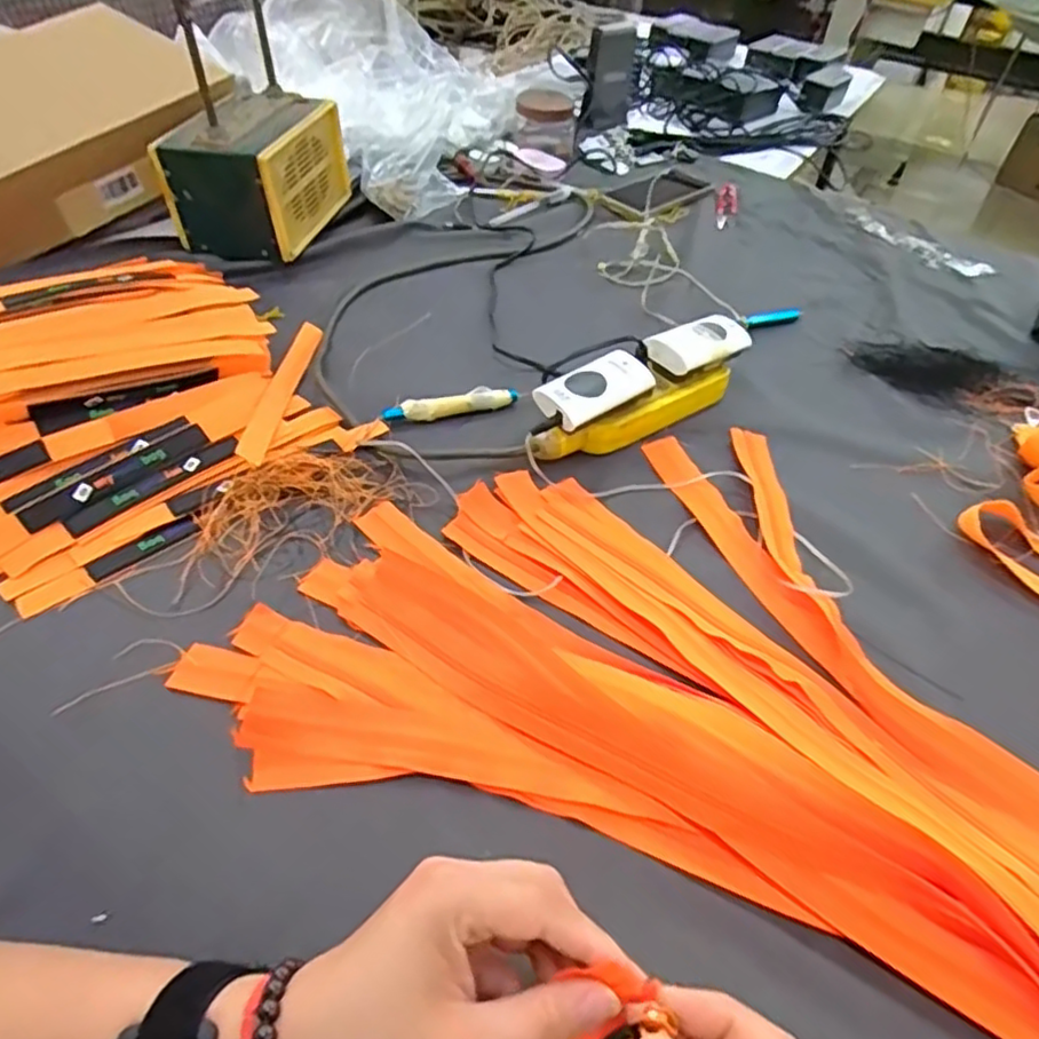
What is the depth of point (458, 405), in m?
0.64
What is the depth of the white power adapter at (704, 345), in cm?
66.4
